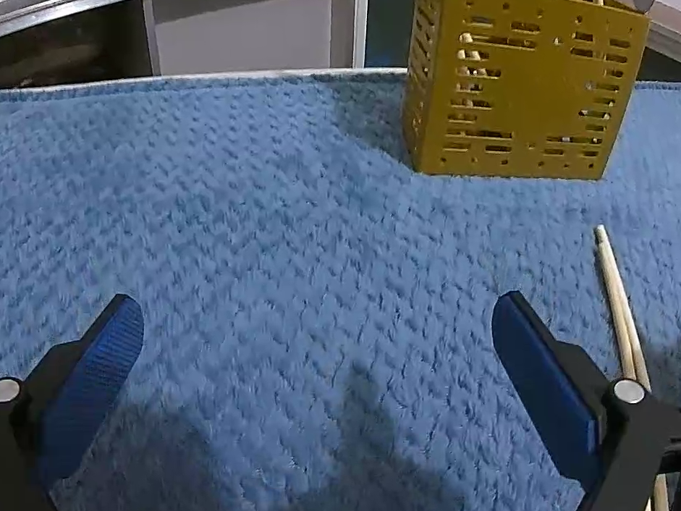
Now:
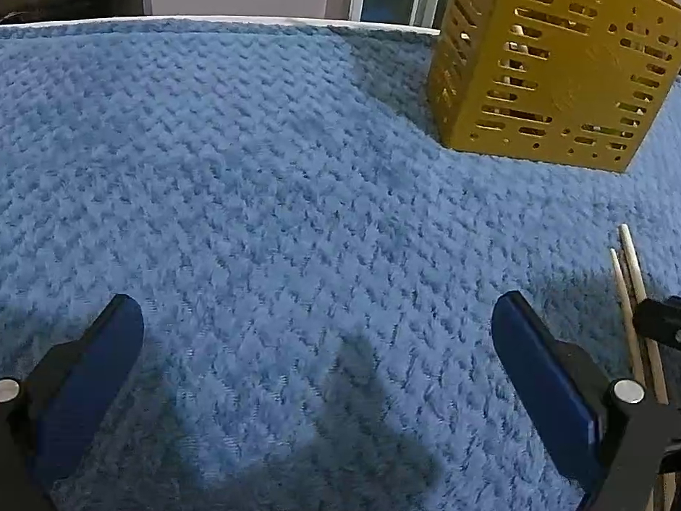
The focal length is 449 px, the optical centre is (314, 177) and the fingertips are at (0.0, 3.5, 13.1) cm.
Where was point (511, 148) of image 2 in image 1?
[480, 166]
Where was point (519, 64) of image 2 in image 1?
[474, 86]
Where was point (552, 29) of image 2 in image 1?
[499, 49]
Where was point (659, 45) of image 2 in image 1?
[612, 49]
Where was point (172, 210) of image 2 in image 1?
[167, 238]
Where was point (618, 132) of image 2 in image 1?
[587, 140]
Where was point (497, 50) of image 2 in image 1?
[450, 76]
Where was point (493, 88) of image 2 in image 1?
[454, 112]
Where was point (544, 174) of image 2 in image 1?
[516, 188]
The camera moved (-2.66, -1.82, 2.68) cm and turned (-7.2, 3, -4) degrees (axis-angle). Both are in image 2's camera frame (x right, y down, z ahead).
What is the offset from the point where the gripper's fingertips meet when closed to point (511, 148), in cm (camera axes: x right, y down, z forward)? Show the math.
In image 1: (480, 166)
Lens distortion: too large to triangulate
Estimated depth ≈ 26.5 cm
Right of the camera ≈ 12.5 cm
Down from the camera ≈ -1.8 cm
From the fingertips = (right, down, depth) − fingertips = (12.5, -1.8, 26.5) − (0.0, 3.5, 13.1) = (12.5, -5.3, 13.4) cm
If I closed now, would that point be between the fingertips? no
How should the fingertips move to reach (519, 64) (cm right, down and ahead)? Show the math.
In image 1: (474, 86)
Lens distortion: too large to triangulate
Estimated depth ≈ 22.6 cm
Right of the camera ≈ 11.4 cm
Down from the camera ≈ -6.3 cm
From the fingertips = (right, down, depth) − fingertips = (11.4, -6.3, 22.6) − (0.0, 3.5, 13.1) = (11.4, -9.8, 9.5) cm
If I closed now, would that point be between the fingertips? no
